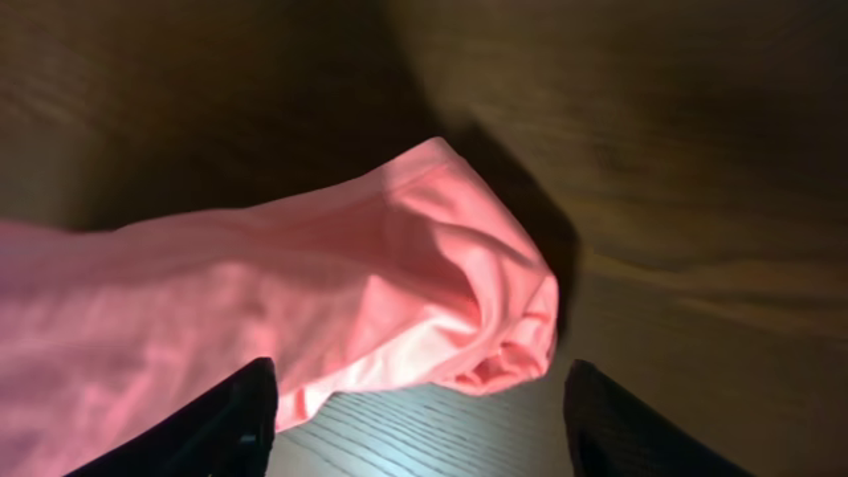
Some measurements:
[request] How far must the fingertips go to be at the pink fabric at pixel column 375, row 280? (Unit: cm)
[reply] About 10.9 centimetres.
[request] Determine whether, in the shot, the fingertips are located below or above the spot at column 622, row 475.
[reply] Above.
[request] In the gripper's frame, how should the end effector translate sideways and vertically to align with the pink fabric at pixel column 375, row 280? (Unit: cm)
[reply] Left 2.1 centimetres, down 3.1 centimetres.
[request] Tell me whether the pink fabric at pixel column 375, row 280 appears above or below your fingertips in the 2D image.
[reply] Above.
